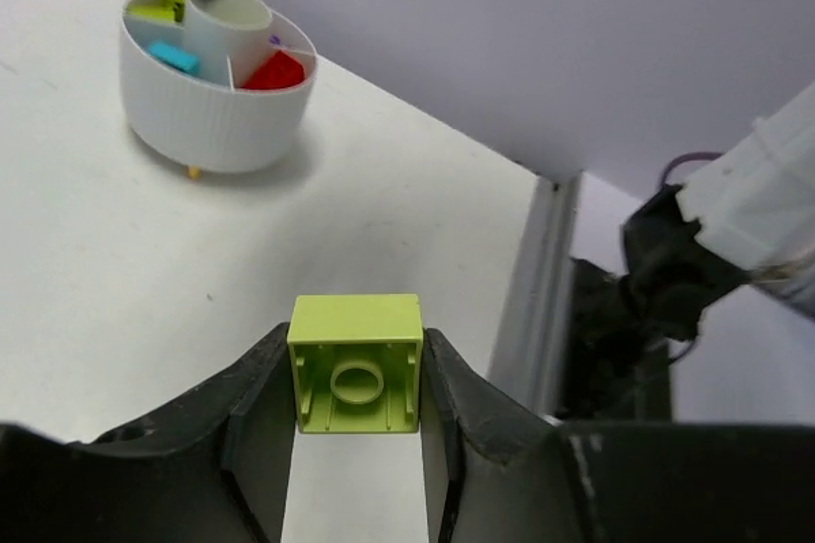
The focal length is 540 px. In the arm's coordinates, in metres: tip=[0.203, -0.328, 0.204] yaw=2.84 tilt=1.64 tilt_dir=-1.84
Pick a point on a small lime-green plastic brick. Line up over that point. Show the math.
Small lime-green plastic brick: at (354, 361)
Where the gripper would land: (359, 338)
Gap right in the image ≈ -0.004 m
Gap up in the image ≈ -0.017 m
Image right, in the arm's axes = (cos(yaw), sin(yaw)) = (cos(2.84), sin(2.84)) = (-0.955, 0.297)
Image up, in the arm's axes = (-sin(yaw), cos(yaw)) = (-0.297, -0.955)
Move = gap right * image right + gap up * image up = -0.004 * (-0.955, 0.297) + (-0.017) * (-0.297, -0.955) = (0.009, 0.015) m
Target = tip + move = (0.203, -0.328) + (0.009, 0.015) = (0.212, -0.313) m
Distance to move = sqrt(0.009^2 + 0.015^2) = 0.017 m
Lined up to begin with (within 0.02 m)? 0.017 < 0.02, so yes
